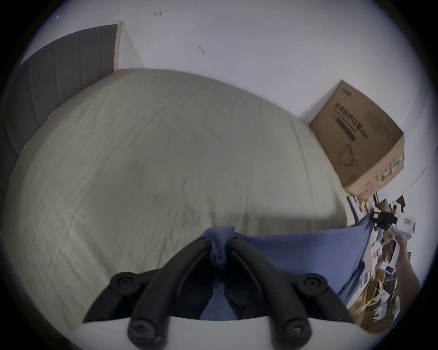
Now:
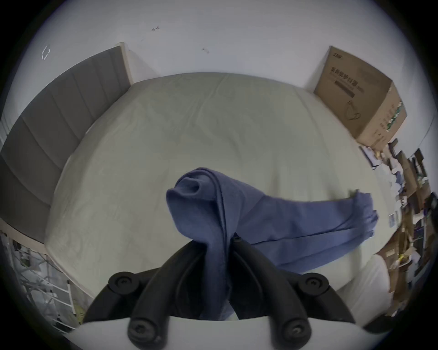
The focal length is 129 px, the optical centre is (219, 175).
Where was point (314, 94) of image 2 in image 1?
[308, 126]
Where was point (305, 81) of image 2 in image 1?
[302, 111]
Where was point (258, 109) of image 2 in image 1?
[236, 131]
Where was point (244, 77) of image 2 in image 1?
[235, 89]
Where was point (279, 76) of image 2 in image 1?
[275, 98]
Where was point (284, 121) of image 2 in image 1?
[267, 155]
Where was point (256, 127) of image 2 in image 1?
[223, 159]
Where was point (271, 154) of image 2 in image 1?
[231, 211]
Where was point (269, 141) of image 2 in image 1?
[235, 187]
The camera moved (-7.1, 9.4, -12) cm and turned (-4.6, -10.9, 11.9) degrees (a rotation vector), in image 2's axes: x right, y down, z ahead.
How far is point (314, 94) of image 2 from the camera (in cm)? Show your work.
Same point in image 1: (308, 126)
Lens distortion: too large to triangulate
Depth ≈ 74.9 cm
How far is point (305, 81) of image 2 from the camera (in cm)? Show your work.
Same point in image 1: (302, 111)
Lens distortion: too large to triangulate
Depth ≈ 70.9 cm
